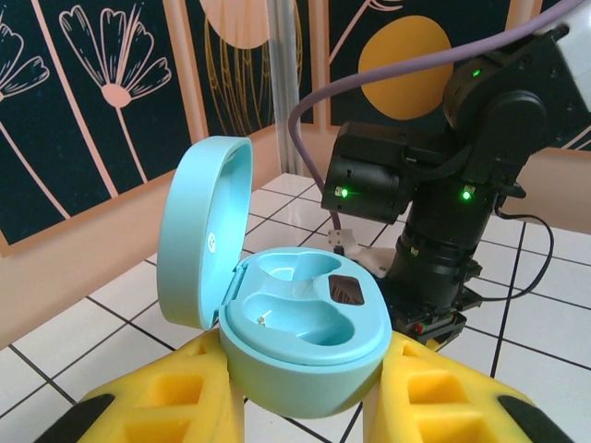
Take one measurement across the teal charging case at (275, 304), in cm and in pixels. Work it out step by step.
Actual span ~ 5.9 cm
Opposite edges: (170, 188), (361, 400)
Span in the image = sqrt((361 - 170)**2 + (400 - 188)**2) = 285 px
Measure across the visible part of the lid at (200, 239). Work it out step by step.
Actual span ~ 4.4 cm
Opposite edges: (185, 325), (220, 137)
Span in the image = sqrt((220 - 185)**2 + (325 - 137)**2) = 191 px
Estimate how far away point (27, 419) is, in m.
0.357
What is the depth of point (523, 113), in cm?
20.1
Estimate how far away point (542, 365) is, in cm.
37.2
